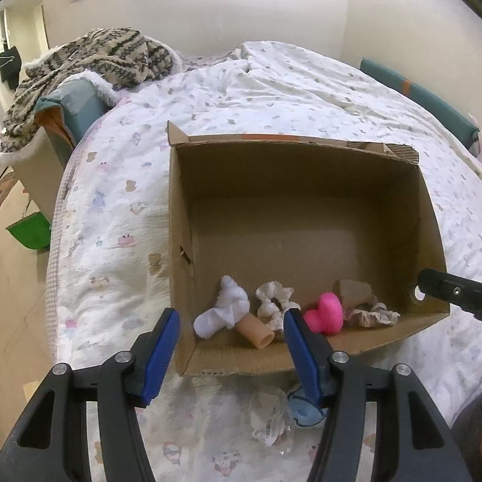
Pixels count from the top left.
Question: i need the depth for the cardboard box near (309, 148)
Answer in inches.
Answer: About 7.4 inches.

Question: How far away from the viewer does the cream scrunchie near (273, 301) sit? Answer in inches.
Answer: The camera is 9.4 inches from the cream scrunchie near (273, 301).

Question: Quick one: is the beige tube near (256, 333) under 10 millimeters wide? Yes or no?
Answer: no

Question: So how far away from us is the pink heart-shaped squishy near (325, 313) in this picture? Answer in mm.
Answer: The camera is 215 millimeters from the pink heart-shaped squishy near (325, 313).

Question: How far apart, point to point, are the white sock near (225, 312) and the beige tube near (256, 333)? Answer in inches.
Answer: Somewhere around 1.4 inches.

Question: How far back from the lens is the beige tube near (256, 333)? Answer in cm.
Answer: The depth is 20.9 centimeters.

